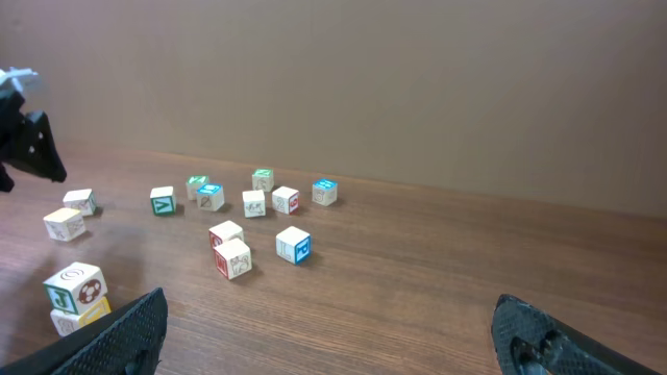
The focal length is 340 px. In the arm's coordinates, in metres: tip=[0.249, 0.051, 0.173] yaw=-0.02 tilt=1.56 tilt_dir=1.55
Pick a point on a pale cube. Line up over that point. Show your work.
Pale cube: pixel (75, 286)
Spot straight below the gripper: below the picture
Offset right in the picture ≈ -0.208 m
Offset up in the picture ≈ 0.142 m
Picture right, in the arm's axes = (cos(yaw), sin(yaw)) = (cos(-0.02), sin(-0.02)) = (1.000, -0.020)
Picture up, in the arm's axes = (-sin(yaw), cos(yaw)) = (0.020, 1.000)
Move = offset right * picture right + offset up * picture up = -0.208 * (1.000, -0.020) + 0.142 * (0.020, 1.000) = (-0.205, 0.146) m
New position = tip + move = (0.249, 0.051) + (-0.205, 0.146) = (0.044, 0.197) m
Distance to move = sqrt((-0.205)^2 + 0.146^2) = 0.252 m
Lined up before the move (within 0.02 m)? 0.252 >= 0.02, so no
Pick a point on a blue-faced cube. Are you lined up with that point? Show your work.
Blue-faced cube: pixel (293, 239)
Spot straight below the gripper: below the picture
Offset right in the picture ≈ -0.040 m
Offset up in the picture ≈ 0.262 m
Picture right, in the arm's axes = (cos(yaw), sin(yaw)) = (cos(-0.02), sin(-0.02)) = (1.000, -0.020)
Picture up, in the arm's axes = (-sin(yaw), cos(yaw)) = (0.020, 1.000)
Move = offset right * picture right + offset up * picture up = -0.040 * (1.000, -0.020) + 0.262 * (0.020, 1.000) = (-0.035, 0.263) m
New position = tip + move = (0.249, 0.051) + (-0.035, 0.263) = (0.214, 0.314) m
Distance to move = sqrt((-0.035)^2 + 0.263^2) = 0.265 m
Lined up (within 0.02 m)? 0.265 >= 0.02, so no
